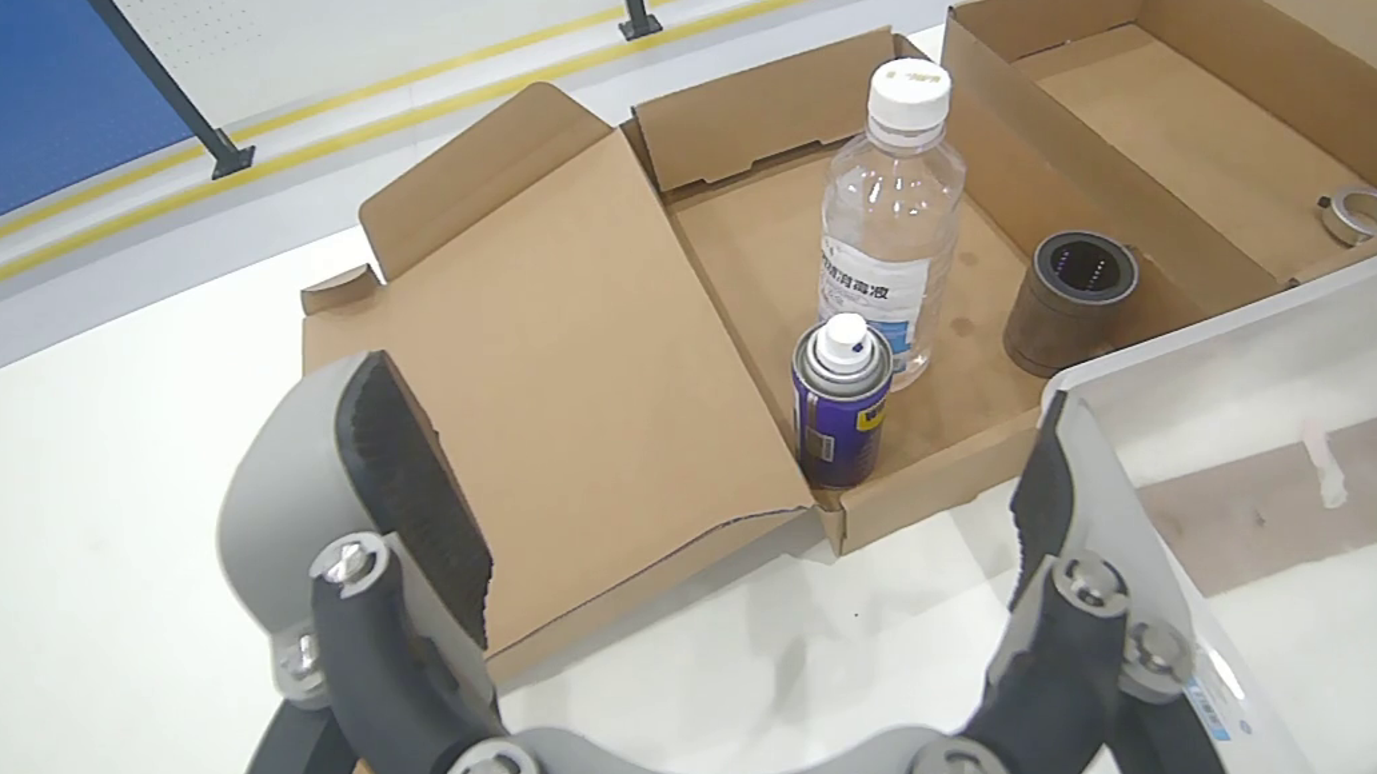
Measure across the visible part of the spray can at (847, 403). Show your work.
Actual size ≈ 3.9 cm
Opposite edges: (794, 403), (885, 403)
Size in pixels = 885 - 794 = 91 px
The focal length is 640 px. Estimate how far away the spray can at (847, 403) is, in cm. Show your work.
Distance = focal length · actual size / size in pixels = 640 · 3.9 / 91 = 27.4 cm
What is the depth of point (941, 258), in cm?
28.7
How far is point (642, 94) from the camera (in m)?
2.025
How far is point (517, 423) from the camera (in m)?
0.351
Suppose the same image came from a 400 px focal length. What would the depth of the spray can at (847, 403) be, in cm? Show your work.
Distance = focal length · actual size / size in pixels = 400 · 3.9 / 91 = 17.1 cm
